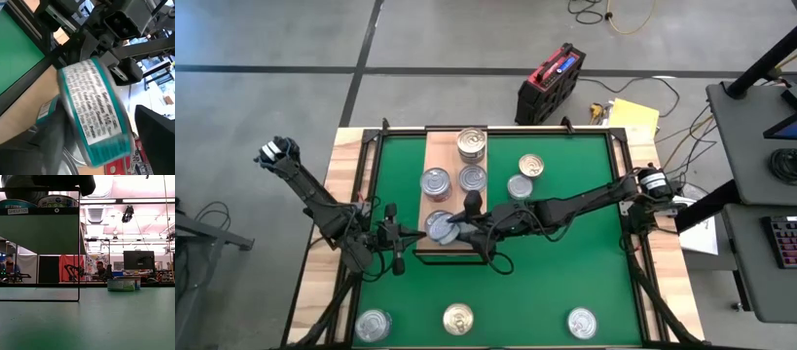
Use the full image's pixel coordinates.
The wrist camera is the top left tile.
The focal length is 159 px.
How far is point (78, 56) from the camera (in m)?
0.22
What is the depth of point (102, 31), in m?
0.23
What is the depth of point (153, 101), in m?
3.83
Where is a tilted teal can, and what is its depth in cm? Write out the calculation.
Position in the image: (91, 112)
Edges: (70, 120), (121, 102)
Apparent size = √((121 - 70)² + (120 - 102)²) = 54 px
Real size ≈ 3.2 cm
Depth = focal length × real size / apparent size = 159 × 3.2 / 54 = 9.4 cm
